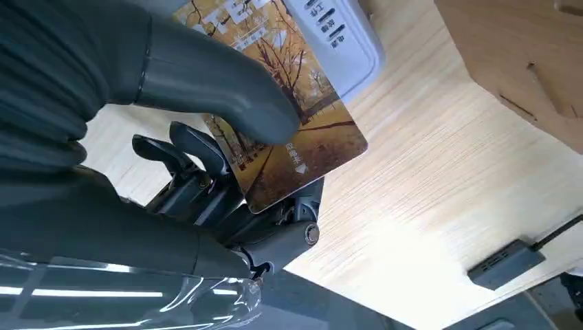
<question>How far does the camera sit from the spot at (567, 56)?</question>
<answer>9.4 cm</answer>
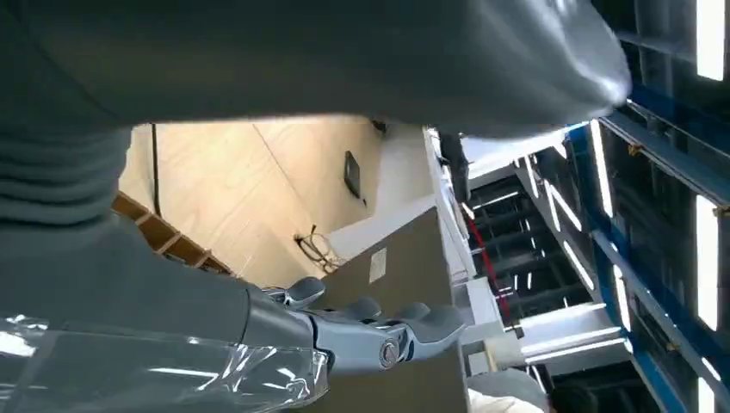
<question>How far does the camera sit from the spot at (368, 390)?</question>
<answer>37.9 cm</answer>
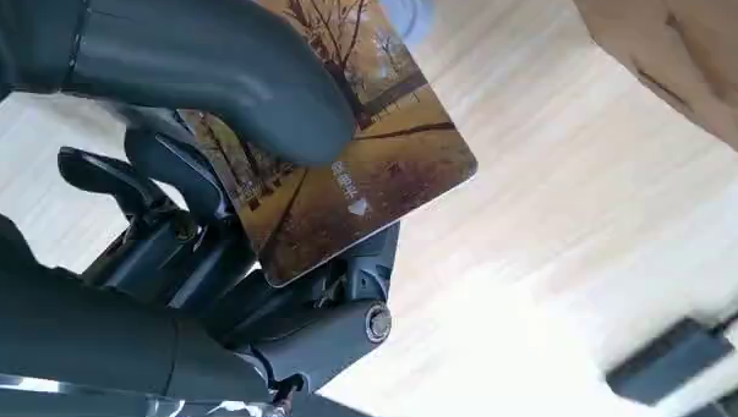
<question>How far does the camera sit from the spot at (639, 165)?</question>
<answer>23.7 cm</answer>
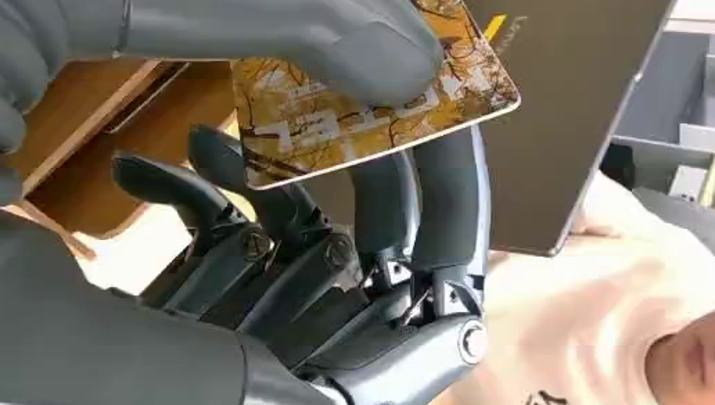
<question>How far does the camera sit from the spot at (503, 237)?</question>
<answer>32.6 cm</answer>
